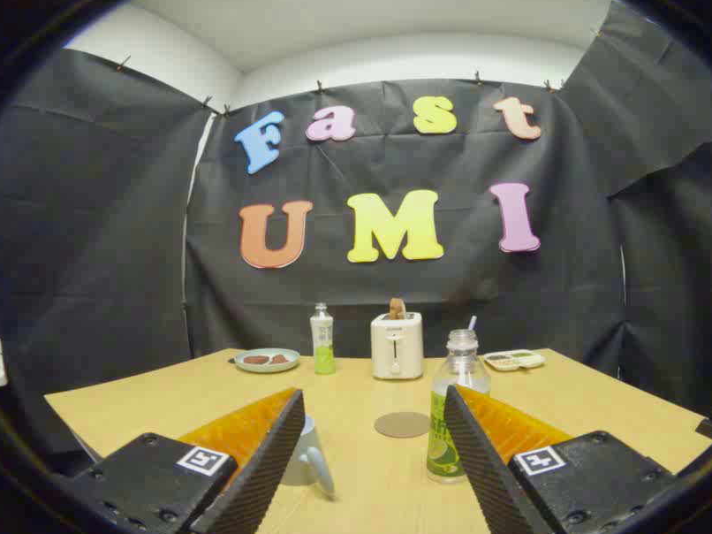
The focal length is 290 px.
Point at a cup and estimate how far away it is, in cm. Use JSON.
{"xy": [309, 461], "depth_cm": 20.6}
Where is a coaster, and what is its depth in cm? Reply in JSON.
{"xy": [403, 424], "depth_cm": 41.1}
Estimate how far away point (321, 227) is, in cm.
102.0
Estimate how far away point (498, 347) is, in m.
0.88
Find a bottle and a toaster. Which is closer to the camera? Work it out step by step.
Bottle: at (443, 446), depth ≈ 23.2 cm
Toaster: at (397, 346), depth ≈ 64.6 cm
Depths: 23.2 < 64.6
Closer: bottle
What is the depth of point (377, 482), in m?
0.24
